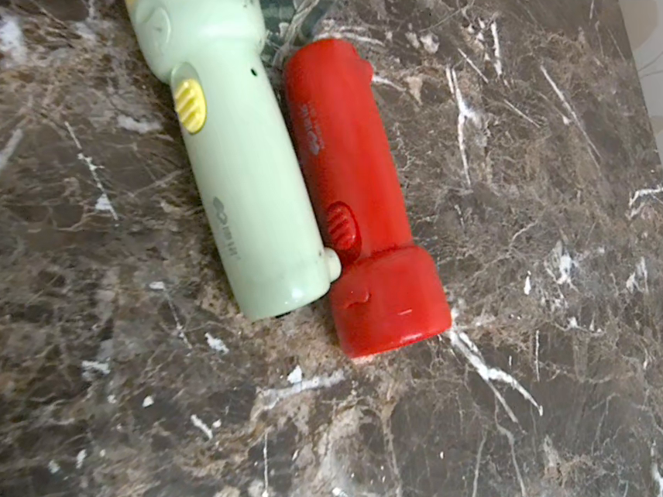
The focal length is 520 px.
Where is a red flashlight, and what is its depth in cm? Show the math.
Position in the image: (355, 195)
Endpoints: (314, 42), (401, 347)
Size in the image = sqrt((401 - 314)^2 + (347 - 42)^2) = 317 px
Physical size: about 11.9 cm
Depth = focal length * physical size / size in the image = 520 * 11.9 / 317 = 19.5 cm
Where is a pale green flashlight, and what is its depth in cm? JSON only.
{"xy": [229, 139], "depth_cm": 17.5}
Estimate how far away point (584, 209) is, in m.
0.375
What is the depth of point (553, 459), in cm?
29.1
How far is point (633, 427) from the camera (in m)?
0.348
